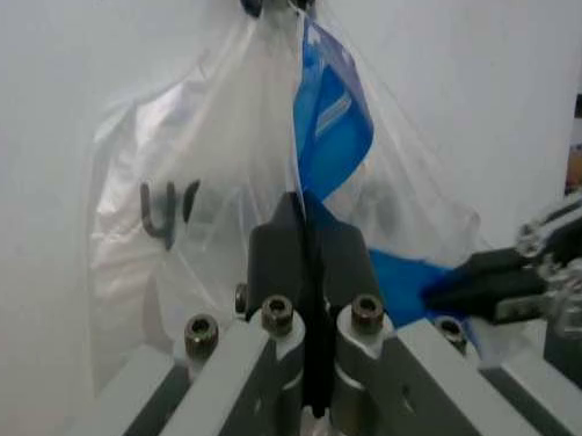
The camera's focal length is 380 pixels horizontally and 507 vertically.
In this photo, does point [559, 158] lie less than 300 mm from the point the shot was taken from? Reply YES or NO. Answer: NO
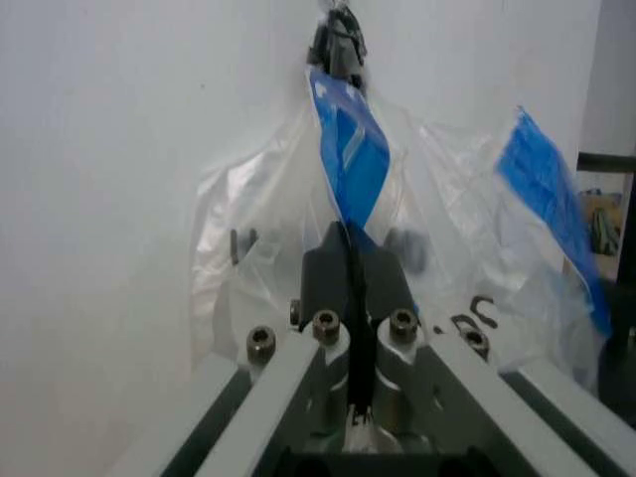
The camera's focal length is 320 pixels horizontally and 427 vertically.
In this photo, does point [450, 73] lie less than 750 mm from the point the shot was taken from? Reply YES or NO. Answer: YES
